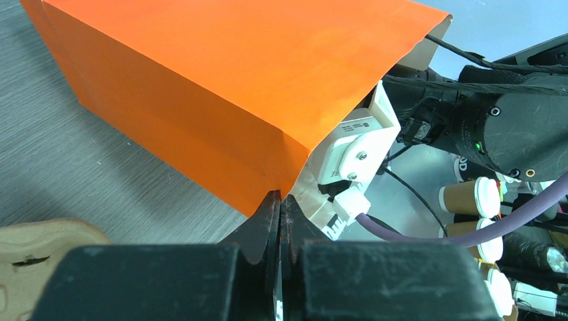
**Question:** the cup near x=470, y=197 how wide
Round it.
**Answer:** 0.07 m

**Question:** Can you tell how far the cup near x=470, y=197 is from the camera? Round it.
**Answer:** 0.63 m

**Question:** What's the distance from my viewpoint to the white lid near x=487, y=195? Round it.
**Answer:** 0.62 m

